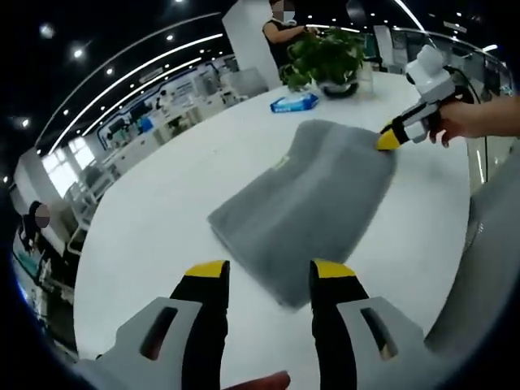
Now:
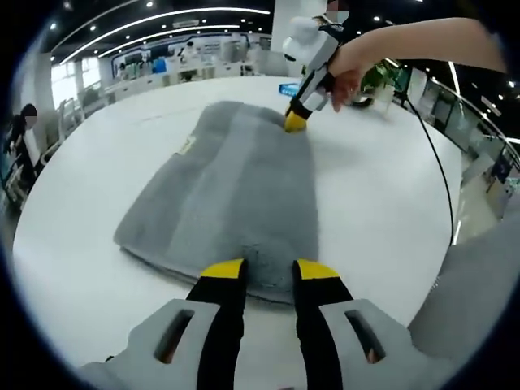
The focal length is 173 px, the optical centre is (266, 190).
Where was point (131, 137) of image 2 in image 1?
[161, 211]
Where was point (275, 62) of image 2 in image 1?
[249, 79]
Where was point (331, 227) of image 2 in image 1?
[374, 232]
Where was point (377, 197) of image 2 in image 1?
[400, 186]
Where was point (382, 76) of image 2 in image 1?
[356, 59]
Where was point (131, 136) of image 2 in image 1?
[160, 209]
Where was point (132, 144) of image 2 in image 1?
[166, 217]
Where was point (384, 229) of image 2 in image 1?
[414, 213]
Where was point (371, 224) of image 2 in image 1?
[403, 214]
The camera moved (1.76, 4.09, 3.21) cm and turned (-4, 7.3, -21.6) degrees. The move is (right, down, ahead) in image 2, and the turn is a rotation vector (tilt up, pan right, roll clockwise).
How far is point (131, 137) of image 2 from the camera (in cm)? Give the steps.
Match in image 1: (161, 211)
Lens distortion: too large to triangulate
Depth by eye ≈ 27.9 cm
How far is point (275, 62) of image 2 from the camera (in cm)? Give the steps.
Match in image 1: (249, 79)
Lens distortion: too large to triangulate
Depth by eye ≈ 181.3 cm
